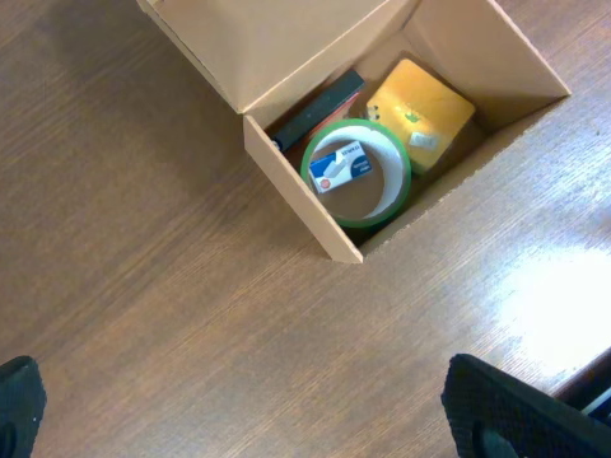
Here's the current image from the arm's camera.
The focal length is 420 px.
To push the green tape roll toward the gripper, which side of it should your hand go on, left or right, as seen from the camera?
right
The yellow notepad sits toward which compass direction, east or west, if this photo was taken with the camera level and looking north?
east
If the yellow notepad slid sideways at a constant speed, which way, right or left, would get it out of the photo sooner?
right
